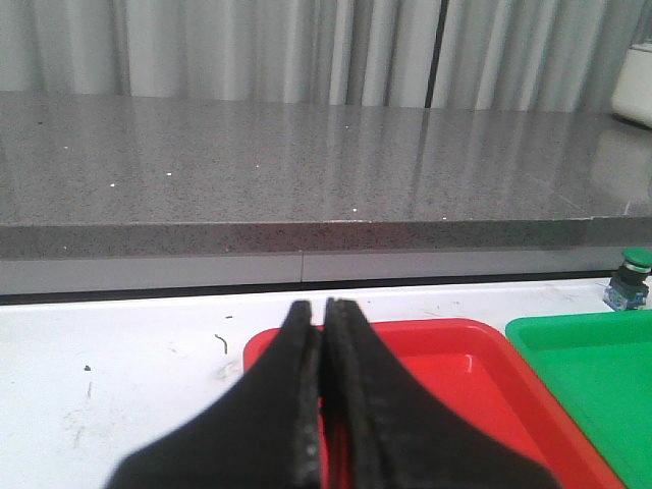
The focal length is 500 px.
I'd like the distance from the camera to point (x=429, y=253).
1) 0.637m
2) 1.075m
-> 1)
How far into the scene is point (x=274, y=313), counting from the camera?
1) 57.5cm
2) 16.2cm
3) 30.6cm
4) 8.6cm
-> 1)
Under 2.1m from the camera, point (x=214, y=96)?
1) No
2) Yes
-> 2)
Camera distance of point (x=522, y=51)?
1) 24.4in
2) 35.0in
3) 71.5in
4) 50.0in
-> 4)
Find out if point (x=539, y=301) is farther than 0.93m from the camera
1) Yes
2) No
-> 2)
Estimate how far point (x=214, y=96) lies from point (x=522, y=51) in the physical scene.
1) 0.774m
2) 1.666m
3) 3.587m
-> 1)
